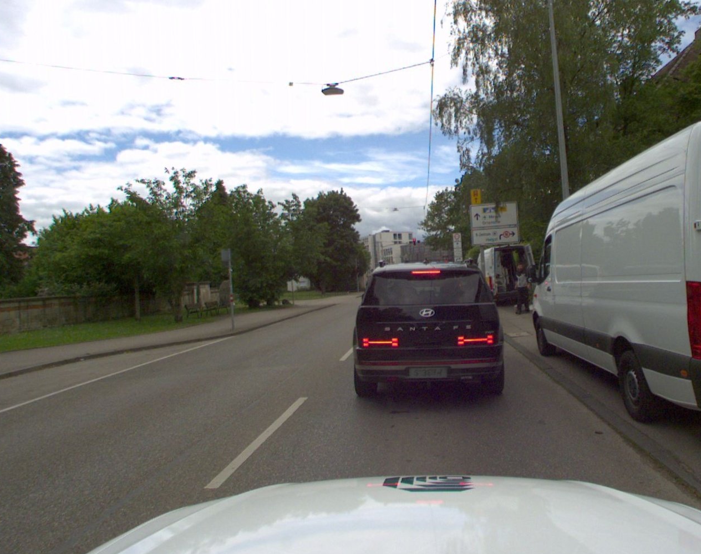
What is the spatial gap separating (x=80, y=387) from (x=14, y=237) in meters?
48.1

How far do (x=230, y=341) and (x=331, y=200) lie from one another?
45310mm

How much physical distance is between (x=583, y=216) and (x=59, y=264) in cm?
2900

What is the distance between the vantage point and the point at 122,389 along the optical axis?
359 inches

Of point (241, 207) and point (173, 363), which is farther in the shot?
point (241, 207)

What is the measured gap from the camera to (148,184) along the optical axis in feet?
73.9

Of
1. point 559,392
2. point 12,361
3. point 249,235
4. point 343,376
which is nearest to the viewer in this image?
point 559,392

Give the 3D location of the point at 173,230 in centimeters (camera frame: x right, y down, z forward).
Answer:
(-691, -186, 2283)

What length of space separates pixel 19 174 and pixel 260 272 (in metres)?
30.9

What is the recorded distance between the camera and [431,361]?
20.1 ft

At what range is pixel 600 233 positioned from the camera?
18.7 feet

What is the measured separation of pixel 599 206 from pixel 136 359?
11.9 metres

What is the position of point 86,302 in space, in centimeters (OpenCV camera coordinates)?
(-1230, 119, 2755)

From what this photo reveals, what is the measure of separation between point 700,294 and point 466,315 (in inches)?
105

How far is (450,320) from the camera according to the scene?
19.8ft

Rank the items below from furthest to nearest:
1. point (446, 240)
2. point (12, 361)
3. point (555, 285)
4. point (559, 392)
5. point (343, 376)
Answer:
point (446, 240) > point (12, 361) > point (343, 376) > point (555, 285) > point (559, 392)

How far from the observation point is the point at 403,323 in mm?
6077

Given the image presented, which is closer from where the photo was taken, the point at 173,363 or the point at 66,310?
the point at 173,363

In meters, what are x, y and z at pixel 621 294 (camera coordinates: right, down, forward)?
(2.70, 0.17, 5.02)

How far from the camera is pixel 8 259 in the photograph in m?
51.3

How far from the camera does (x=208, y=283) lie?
4493cm

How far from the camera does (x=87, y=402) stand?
8.27 meters

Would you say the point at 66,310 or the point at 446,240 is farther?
the point at 446,240
